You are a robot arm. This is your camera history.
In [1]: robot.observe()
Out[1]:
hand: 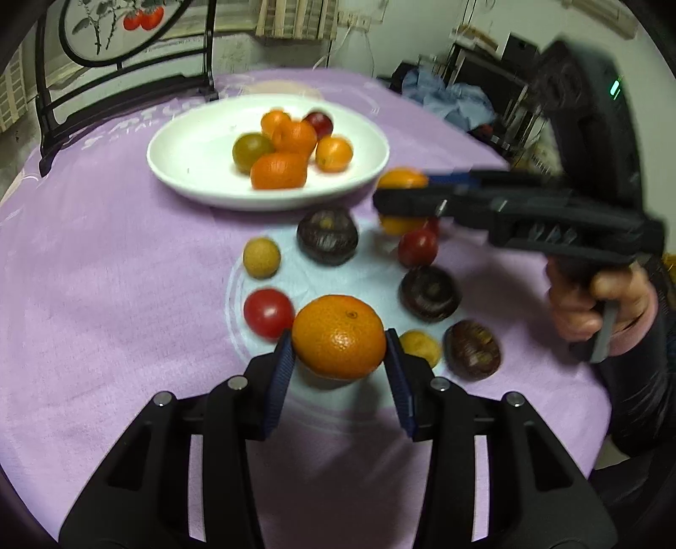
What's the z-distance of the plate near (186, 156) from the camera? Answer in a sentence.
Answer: The depth is 225 mm.
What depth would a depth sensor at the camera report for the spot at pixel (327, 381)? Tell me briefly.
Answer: Maybe 132 mm.
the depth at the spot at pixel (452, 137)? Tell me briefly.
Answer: Roughly 408 mm from the viewpoint.
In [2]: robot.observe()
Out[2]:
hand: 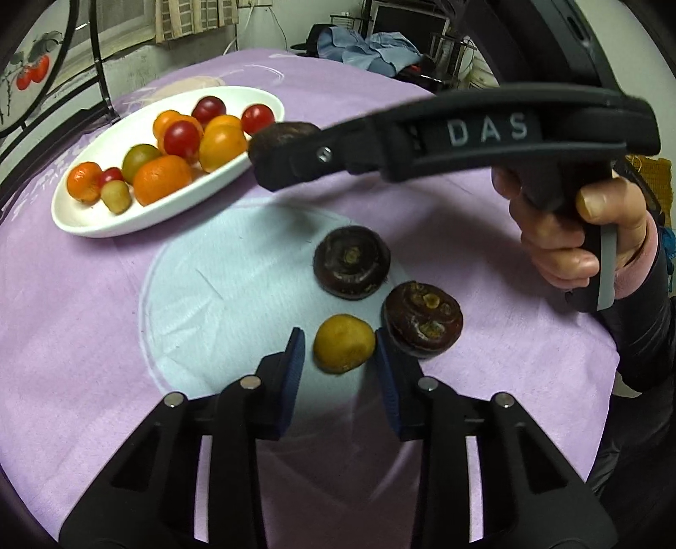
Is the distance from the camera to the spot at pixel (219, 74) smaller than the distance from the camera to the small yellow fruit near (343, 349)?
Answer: No.
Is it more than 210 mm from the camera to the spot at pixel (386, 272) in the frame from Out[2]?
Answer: No.
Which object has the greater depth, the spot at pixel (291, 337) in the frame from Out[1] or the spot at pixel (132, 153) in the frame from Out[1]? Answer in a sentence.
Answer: I think the spot at pixel (132, 153) in the frame from Out[1].
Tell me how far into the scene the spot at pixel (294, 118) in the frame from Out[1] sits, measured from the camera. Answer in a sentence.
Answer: It's roughly 311 mm from the lens.
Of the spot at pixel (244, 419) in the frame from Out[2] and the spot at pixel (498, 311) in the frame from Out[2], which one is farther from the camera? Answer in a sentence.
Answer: The spot at pixel (498, 311) in the frame from Out[2] is further.
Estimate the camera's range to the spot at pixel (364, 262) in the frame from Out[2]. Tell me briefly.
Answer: Roughly 136 mm from the viewpoint.
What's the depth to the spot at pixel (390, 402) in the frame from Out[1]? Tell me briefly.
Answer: 130 mm or so.
